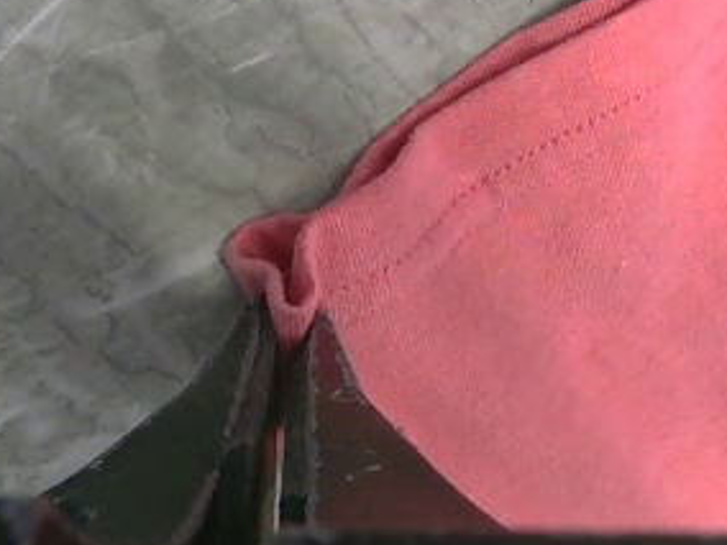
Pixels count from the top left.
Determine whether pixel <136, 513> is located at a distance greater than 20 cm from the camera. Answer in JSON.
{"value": false}
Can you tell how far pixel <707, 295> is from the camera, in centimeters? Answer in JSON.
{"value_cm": 18.9}
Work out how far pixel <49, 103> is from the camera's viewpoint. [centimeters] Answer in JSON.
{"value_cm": 13.2}
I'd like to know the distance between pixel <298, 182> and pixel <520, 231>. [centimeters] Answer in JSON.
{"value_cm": 4.0}
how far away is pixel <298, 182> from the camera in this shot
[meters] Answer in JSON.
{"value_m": 0.151}
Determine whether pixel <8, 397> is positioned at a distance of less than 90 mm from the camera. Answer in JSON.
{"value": false}
